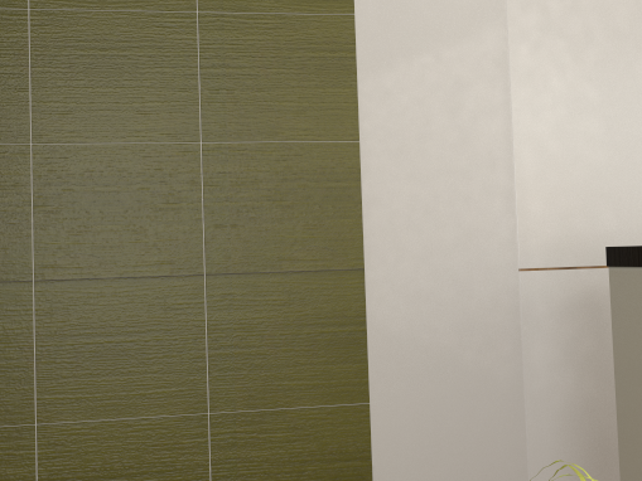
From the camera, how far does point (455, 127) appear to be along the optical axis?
12.2 feet

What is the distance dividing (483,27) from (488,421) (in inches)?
51.3

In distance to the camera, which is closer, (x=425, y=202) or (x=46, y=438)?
(x=46, y=438)

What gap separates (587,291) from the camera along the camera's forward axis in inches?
151

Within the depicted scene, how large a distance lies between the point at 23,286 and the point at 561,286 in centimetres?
176

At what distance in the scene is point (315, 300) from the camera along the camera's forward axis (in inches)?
140

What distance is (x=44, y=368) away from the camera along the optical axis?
10.9ft

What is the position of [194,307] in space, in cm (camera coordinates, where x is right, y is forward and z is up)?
(-39, 345, -21)

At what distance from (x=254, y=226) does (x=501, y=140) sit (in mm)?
894

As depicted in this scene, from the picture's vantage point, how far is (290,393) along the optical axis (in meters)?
3.53

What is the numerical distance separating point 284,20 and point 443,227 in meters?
0.85

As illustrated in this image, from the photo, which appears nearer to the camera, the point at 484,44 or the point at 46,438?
the point at 46,438

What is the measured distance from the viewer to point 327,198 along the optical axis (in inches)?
141

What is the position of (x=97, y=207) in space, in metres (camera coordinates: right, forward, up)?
(-0.68, 3.38, 0.10)

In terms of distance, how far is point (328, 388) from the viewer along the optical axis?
141 inches

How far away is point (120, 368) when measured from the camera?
3389 mm

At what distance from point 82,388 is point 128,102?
88cm

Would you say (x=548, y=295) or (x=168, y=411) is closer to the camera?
(x=168, y=411)

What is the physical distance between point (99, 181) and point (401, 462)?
51.6 inches

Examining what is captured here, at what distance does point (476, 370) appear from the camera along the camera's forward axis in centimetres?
371

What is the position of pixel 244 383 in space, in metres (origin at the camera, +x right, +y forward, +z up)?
(-0.24, 3.49, -0.44)
